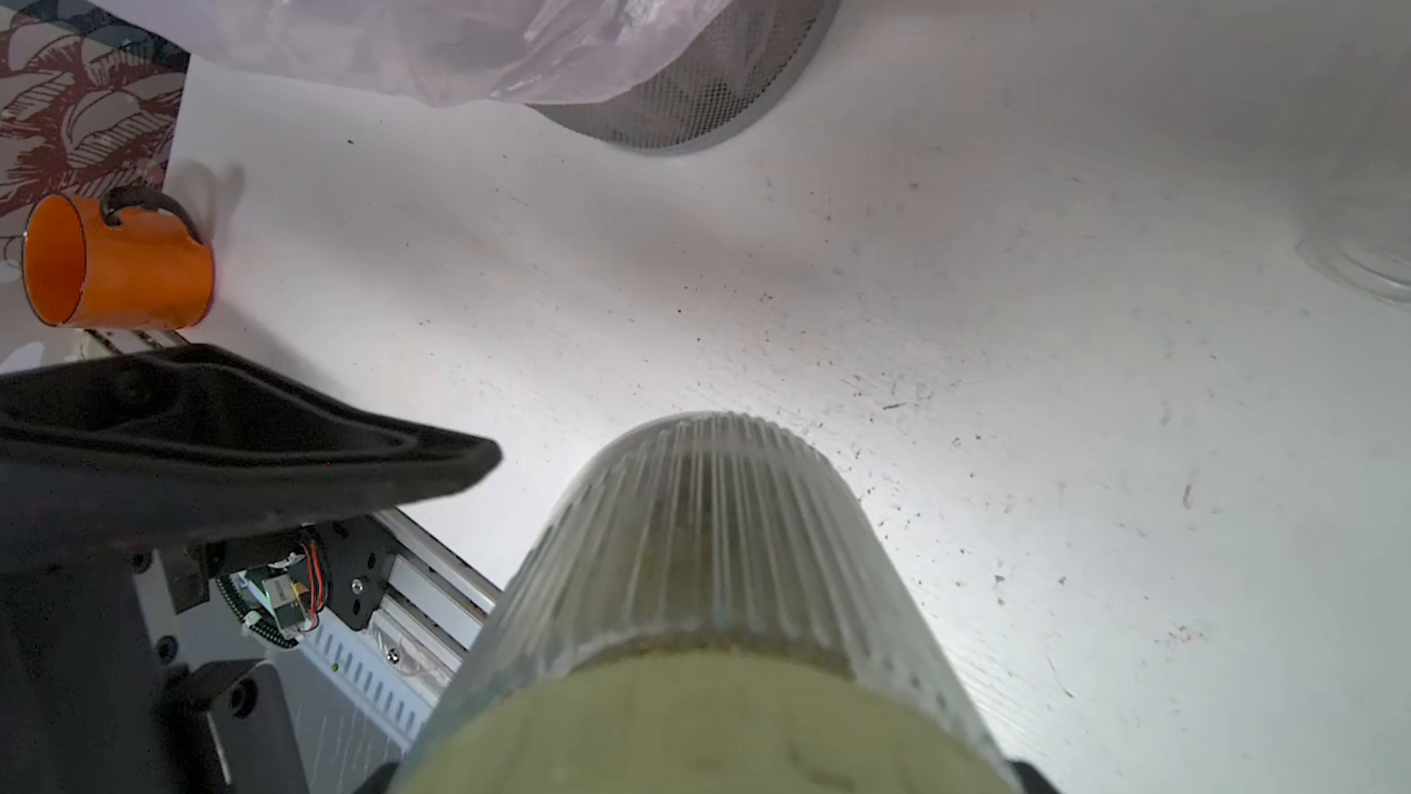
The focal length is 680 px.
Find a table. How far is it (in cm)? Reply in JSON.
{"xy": [1088, 492], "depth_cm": 29.1}
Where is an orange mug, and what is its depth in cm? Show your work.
Pixel: (121, 264)
Opposite edges: (118, 187), (118, 329)
Apparent size = 329 - 187 = 142 px
Physical size: about 9.4 cm
Distance = focal length * physical size / apparent size = 680 * 9.4 / 142 = 45.0 cm
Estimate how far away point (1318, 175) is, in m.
0.255
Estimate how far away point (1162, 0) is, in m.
0.273
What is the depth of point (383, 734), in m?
0.473
